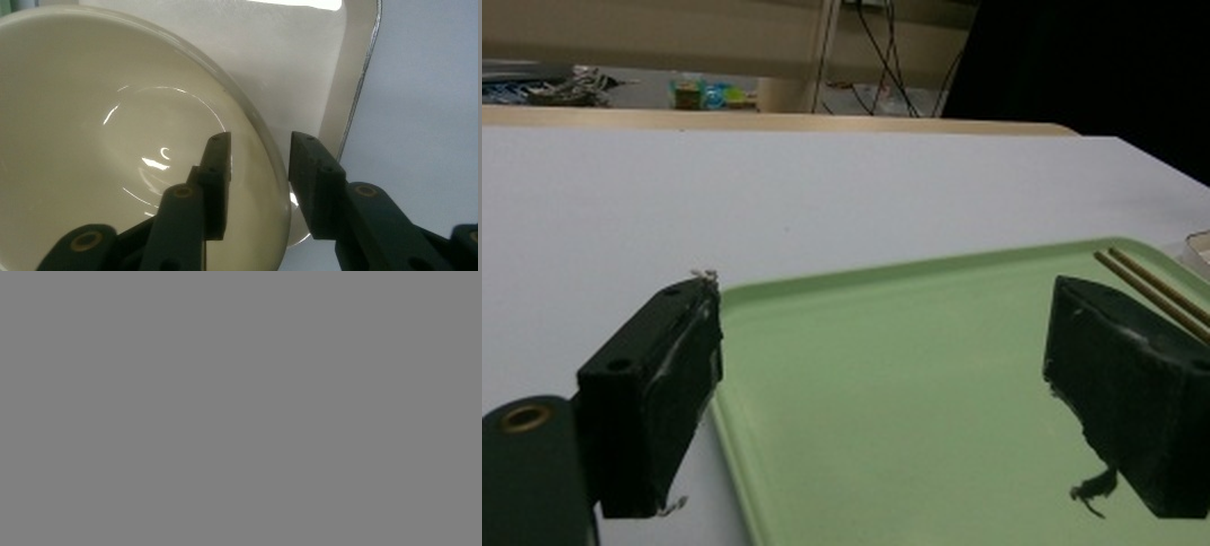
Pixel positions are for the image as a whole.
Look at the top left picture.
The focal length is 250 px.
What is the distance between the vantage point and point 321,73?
0.12 m

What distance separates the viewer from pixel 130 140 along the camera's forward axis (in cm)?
14.8

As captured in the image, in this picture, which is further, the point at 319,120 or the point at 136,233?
the point at 319,120

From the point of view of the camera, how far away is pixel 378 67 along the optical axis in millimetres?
119

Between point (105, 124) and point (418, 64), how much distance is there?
0.557 ft

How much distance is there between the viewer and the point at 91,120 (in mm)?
143

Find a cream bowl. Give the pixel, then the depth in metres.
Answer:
(114, 140), 0.149 metres

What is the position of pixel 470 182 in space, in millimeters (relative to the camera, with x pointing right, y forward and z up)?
(130, 137, -26)

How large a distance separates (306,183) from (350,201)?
1.6 cm

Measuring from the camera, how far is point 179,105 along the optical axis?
129 millimetres

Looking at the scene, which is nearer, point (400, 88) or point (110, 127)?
point (400, 88)

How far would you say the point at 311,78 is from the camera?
0.399 ft

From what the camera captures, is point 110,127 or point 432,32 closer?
point 432,32

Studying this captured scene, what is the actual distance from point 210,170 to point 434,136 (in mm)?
124

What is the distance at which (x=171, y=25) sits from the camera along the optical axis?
12.0cm

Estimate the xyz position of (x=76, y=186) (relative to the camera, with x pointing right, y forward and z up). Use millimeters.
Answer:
(-103, 154, -33)

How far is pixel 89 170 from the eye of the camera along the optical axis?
0.15 meters

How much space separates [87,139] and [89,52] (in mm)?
64

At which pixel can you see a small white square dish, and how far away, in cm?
(316, 67), 12.0 cm
